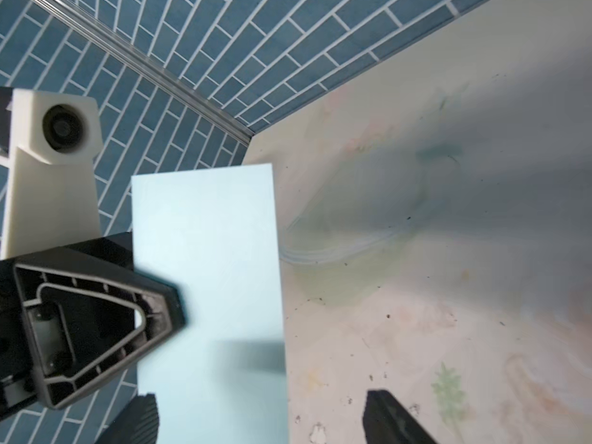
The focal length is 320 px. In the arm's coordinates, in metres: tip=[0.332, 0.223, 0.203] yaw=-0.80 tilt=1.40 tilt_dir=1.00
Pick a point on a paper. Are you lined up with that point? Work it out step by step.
Paper: pixel (210, 247)
Spot straight below the gripper: below the picture
Offset right in the picture ~ 0.003 m
Offset up in the picture ~ 0.045 m
Picture right, in the arm's axes = (cos(yaw), sin(yaw)) = (cos(-0.80), sin(-0.80)) = (0.697, -0.717)
Picture up, in the arm's axes = (-sin(yaw), cos(yaw)) = (0.717, 0.697)
Move = offset right * picture right + offset up * picture up = 0.003 * (0.697, -0.717) + 0.045 * (0.717, 0.697) = (0.034, 0.029) m
New position = tip + move = (0.332, 0.223) + (0.034, 0.029) = (0.366, 0.252) m
Length of the move = sqrt(0.034**2 + 0.029**2) = 0.045 m
Lined up (within 0.02 m)? 0.045 >= 0.02, so no
